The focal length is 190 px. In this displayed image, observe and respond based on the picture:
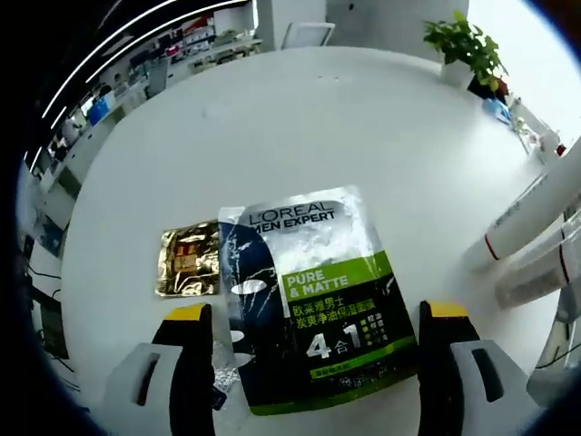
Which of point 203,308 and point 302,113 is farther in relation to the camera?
point 302,113

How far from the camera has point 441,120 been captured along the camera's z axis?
248 mm

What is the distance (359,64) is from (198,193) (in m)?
0.584

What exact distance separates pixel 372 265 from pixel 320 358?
2.82 inches

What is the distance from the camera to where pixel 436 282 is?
11.8 centimetres

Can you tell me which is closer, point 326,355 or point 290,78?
point 326,355

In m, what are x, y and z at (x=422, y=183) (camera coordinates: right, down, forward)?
(0.114, -0.040, 0.168)

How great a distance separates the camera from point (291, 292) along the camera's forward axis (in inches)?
4.68

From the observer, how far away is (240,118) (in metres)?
0.235

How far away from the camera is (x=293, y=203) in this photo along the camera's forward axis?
0.511 ft

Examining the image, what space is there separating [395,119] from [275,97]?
0.194 metres

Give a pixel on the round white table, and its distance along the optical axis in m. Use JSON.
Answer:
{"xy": [300, 127], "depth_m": 0.213}

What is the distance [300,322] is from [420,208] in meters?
0.136

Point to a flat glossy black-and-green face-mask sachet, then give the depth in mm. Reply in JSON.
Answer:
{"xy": [309, 296], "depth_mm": 117}

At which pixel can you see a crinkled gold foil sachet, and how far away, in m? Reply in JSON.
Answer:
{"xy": [188, 261], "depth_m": 0.130}

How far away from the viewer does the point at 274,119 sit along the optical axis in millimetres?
227

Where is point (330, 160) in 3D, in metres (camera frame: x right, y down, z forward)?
(0.021, -0.061, 0.182)

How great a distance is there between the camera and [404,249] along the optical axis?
13.3cm

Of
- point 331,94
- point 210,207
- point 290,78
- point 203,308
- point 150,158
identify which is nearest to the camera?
point 203,308

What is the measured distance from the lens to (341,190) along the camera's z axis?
0.532 feet
